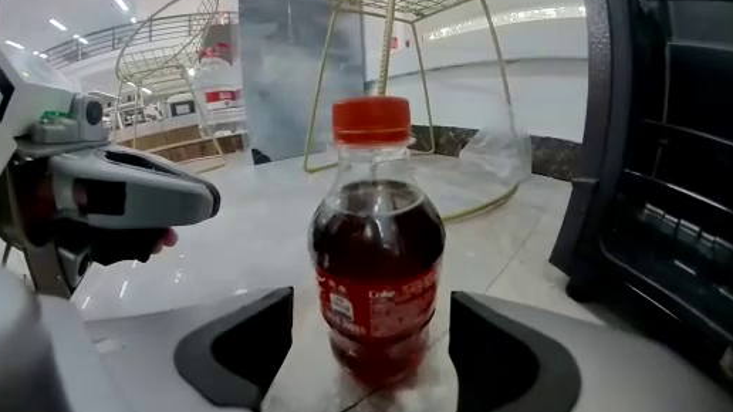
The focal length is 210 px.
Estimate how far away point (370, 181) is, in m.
0.074
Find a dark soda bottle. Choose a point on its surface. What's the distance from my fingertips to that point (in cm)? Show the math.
Where the fingertips would meet: pixel (352, 288), depth ≈ 10.7 cm
Dark soda bottle: pixel (377, 233), depth ≈ 6.7 cm
Ahead = object depth - fingertip depth = 6.7 - 10.7 = -4.0 cm
Right of the fingertips ≈ 1.1 cm
Down from the fingertips ≈ -3.9 cm
Total distance = √(ahead² + right² + down²) = √((-4.0)² + 1.1² + (-3.9)²) = 5.7 cm
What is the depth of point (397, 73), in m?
0.750
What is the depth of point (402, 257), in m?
0.066
